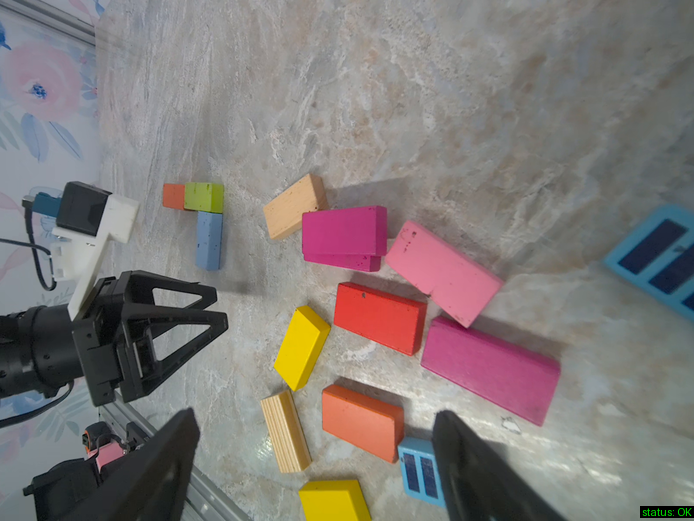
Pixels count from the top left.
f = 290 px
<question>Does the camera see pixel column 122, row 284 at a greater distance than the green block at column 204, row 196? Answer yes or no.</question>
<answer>no</answer>
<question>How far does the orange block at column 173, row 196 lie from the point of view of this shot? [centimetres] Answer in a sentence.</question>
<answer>The distance from the camera to the orange block at column 173, row 196 comes out to 35.2 cm.</answer>
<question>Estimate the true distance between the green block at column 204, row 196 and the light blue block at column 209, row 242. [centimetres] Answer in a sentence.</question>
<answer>A string stretched from the green block at column 204, row 196 to the light blue block at column 209, row 242 would measure 4.7 cm.</answer>
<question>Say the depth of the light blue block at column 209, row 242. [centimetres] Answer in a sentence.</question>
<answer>The distance from the camera to the light blue block at column 209, row 242 is 31.0 cm.</answer>
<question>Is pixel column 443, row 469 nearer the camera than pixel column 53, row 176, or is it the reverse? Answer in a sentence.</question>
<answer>In the comparison between pixel column 443, row 469 and pixel column 53, row 176, the closer to the camera is pixel column 443, row 469.</answer>
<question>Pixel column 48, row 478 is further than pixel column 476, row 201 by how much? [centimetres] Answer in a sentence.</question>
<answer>Depth-wise, pixel column 48, row 478 exceeds pixel column 476, row 201 by 17.0 cm.</answer>
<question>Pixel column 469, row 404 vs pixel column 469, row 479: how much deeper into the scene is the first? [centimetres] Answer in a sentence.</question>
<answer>From the camera, pixel column 469, row 404 is more distant than pixel column 469, row 479 by 10.4 cm.</answer>
